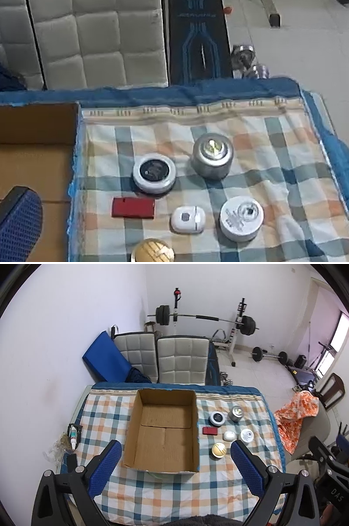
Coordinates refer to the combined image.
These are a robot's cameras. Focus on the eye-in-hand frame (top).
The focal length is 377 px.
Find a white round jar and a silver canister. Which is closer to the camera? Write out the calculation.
White round jar: pixel (242, 218), depth ≈ 56.2 cm
Silver canister: pixel (212, 155), depth ≈ 63.3 cm
Depths: 56.2 < 63.3
Closer: white round jar
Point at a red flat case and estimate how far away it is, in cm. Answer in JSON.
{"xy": [133, 208], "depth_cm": 59.4}
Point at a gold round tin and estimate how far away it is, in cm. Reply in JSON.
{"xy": [151, 257], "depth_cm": 51.6}
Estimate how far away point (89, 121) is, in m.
0.717
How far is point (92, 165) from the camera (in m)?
0.649
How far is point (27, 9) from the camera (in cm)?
109.1
